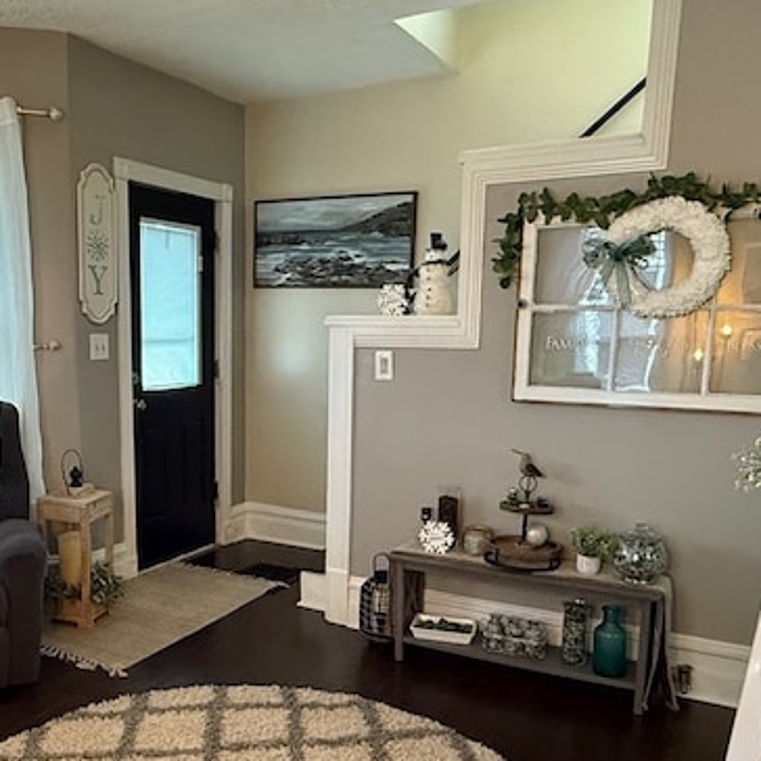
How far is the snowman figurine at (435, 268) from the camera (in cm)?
343.4
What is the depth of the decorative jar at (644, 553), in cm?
291.2
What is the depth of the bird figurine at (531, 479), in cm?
322.7
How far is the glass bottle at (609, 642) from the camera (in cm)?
294.7
